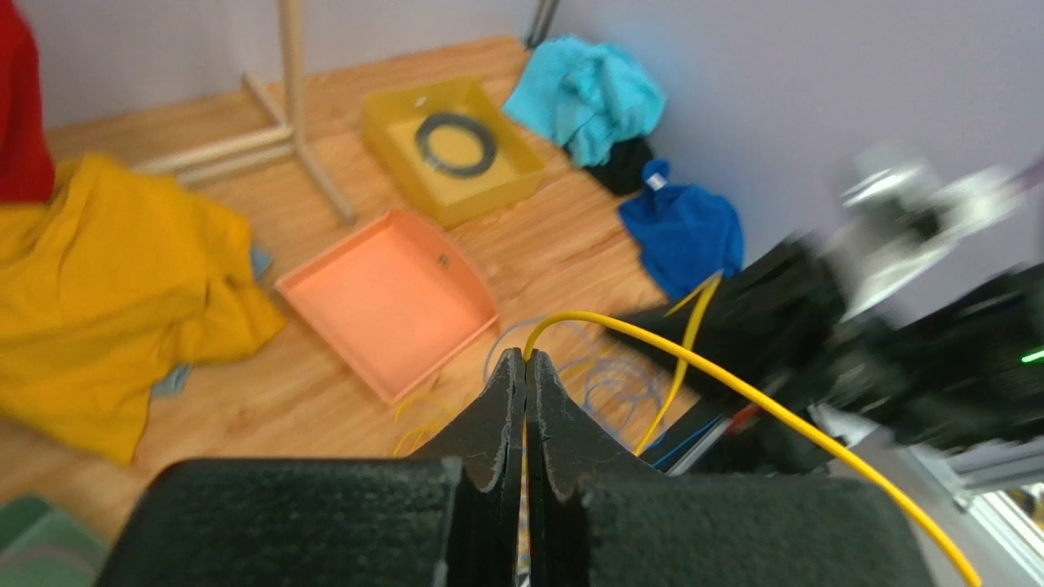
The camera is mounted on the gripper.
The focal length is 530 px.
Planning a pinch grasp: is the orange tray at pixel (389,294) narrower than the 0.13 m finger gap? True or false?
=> false
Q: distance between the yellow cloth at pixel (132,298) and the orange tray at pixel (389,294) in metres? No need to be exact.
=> They're about 0.26 m apart.
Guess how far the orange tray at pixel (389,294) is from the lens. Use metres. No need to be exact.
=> It's about 0.63 m away.
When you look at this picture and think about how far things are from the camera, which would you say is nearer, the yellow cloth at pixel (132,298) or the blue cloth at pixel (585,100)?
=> The yellow cloth is nearer.
